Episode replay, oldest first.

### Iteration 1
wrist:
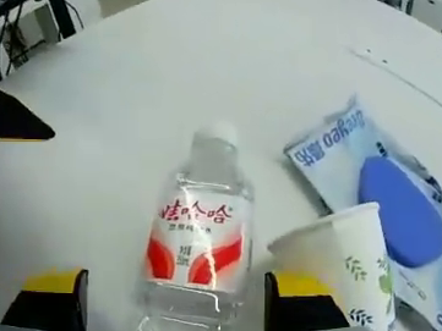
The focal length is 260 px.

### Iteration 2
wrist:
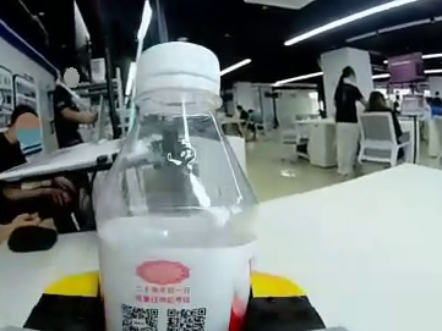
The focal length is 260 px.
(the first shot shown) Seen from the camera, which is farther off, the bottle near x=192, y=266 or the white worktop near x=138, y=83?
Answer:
My answer is the white worktop.
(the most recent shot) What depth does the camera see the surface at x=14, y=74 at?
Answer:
The camera is 250.8 centimetres from the surface at x=14, y=74.

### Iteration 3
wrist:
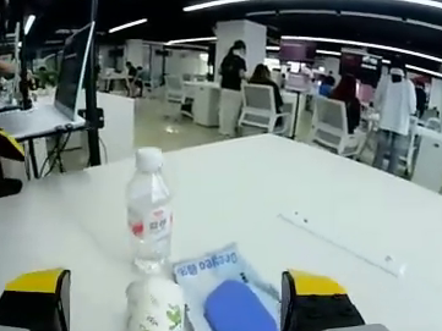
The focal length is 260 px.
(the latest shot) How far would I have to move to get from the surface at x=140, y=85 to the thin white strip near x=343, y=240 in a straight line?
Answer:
~533.4 centimetres

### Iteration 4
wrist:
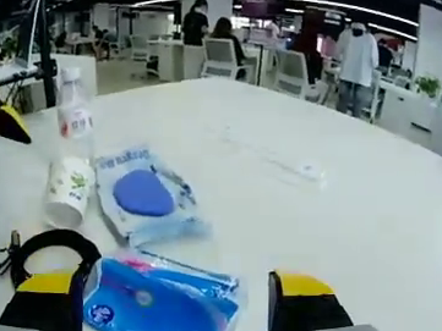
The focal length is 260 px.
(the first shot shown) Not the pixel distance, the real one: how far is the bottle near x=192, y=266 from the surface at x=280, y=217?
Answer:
roughly 9.4 centimetres
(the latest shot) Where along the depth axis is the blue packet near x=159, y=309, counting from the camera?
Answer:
It's 20.2 centimetres away.

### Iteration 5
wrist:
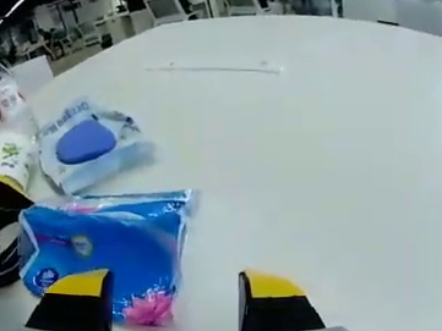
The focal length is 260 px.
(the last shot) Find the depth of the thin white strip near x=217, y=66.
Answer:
I'd say 44.9 centimetres.
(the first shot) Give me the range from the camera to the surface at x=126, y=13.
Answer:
About 45.5 centimetres.
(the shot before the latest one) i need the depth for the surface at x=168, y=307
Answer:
Its depth is about 20.2 centimetres.
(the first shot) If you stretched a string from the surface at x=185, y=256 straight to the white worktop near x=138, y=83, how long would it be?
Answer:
Straight line: 23.4 centimetres.
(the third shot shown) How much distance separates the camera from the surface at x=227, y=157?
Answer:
That's 86.3 centimetres.
